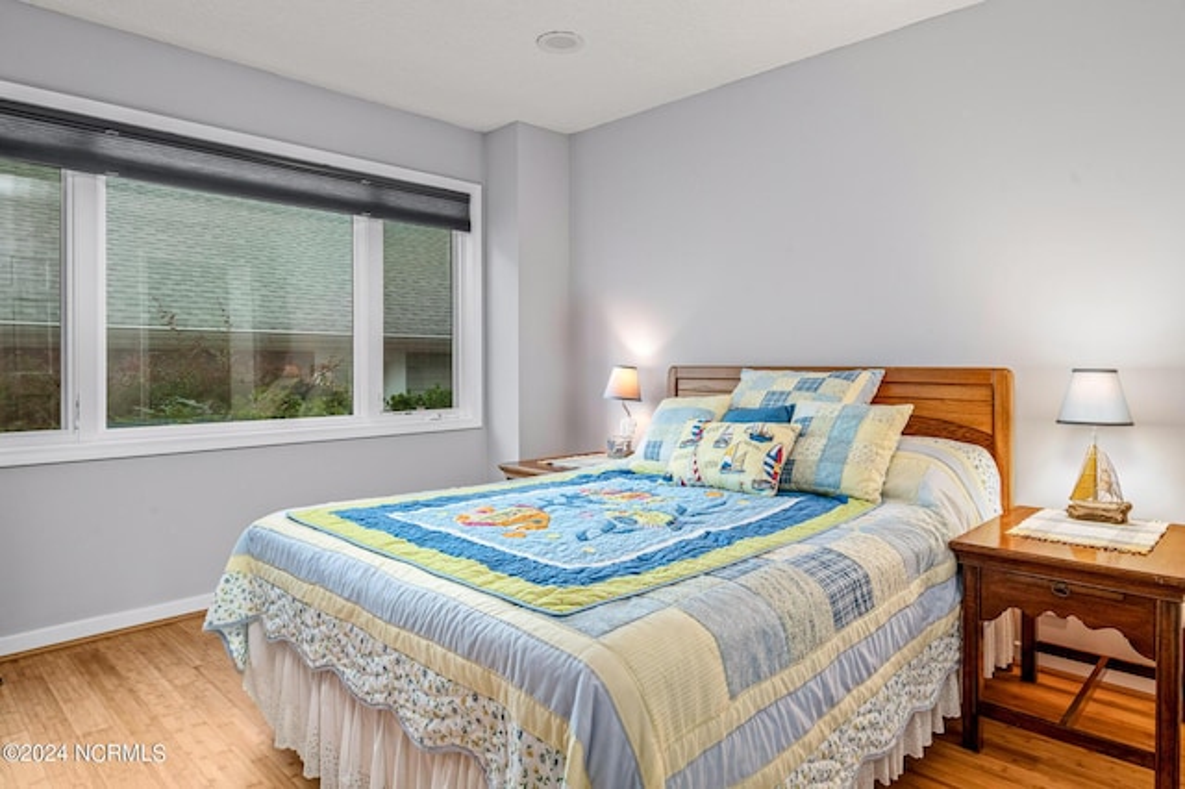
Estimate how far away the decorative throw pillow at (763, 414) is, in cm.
289.6
